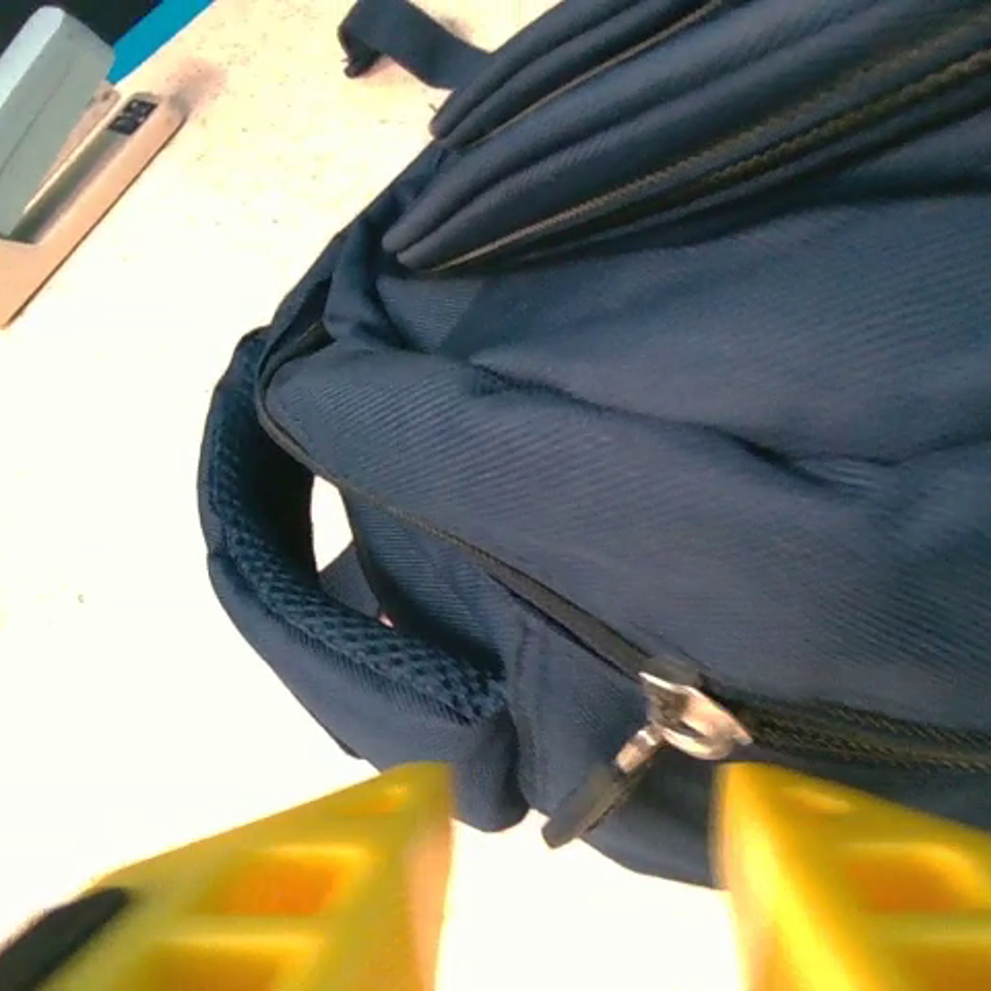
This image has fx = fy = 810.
(1) Using a depth slice that isolates whichever of the backpack strap at (x=436, y=50) and the zipper at (x=698, y=717) is nearer, would the slice exclude the zipper at (x=698, y=717)?
Solution: no
(2) Once the picture is given a quarter turn to the right, is the backpack strap at (x=436, y=50) positioned lower or higher than the zipper at (x=698, y=717)?
Solution: higher
(3) If the zipper at (x=698, y=717) must end up exactly halfway across the photo, which way does it travel, left or right?
Solution: left
